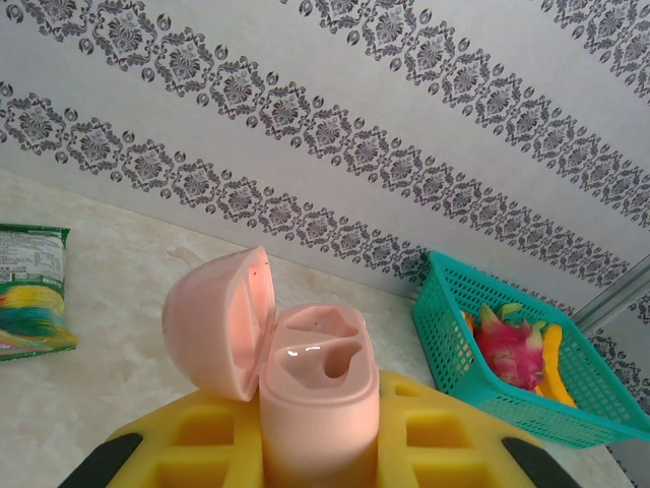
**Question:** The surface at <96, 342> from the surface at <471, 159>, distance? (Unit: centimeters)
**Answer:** Somewhere around 50.6 cm.

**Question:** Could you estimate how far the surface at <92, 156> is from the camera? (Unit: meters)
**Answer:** Maybe 0.465 m.

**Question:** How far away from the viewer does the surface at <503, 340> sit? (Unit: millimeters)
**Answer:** I'd estimate 585 mm.

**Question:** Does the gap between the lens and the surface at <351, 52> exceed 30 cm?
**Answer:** Yep.

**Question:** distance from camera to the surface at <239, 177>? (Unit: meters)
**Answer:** 0.515 m from the camera.

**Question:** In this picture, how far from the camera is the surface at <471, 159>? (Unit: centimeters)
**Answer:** Estimated at 55.8 cm.

